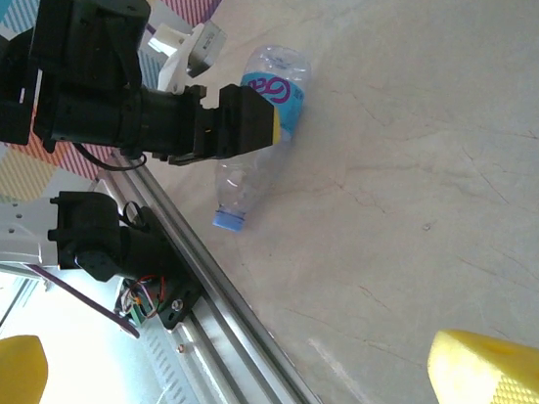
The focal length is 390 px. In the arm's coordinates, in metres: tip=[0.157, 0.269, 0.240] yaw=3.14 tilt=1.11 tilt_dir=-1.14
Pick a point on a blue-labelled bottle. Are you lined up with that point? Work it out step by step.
Blue-labelled bottle: at (277, 69)
Where the gripper would land, going straight down: (468, 387)
Gap right in the picture ≈ -0.087 m
Gap up in the picture ≈ 0.309 m
Picture right, in the arm's axes = (cos(yaw), sin(yaw)) = (cos(3.14), sin(3.14)) = (-1.000, 0.002)
Picture up, in the arm's axes = (-sin(yaw), cos(yaw)) = (-0.002, -1.000)
Move = gap right × picture right + gap up × picture up = -0.087 × (-1.000, 0.002) + 0.309 × (-0.002, -1.000) = (0.086, -0.309) m
New position = tip + move = (0.157, 0.269) + (0.086, -0.309) = (0.243, -0.040) m
Length of the move = √(0.086² + (-0.309)²) = 0.321 m
Lined up (within 0.02 m)? 0.321 ≥ 0.02, so no
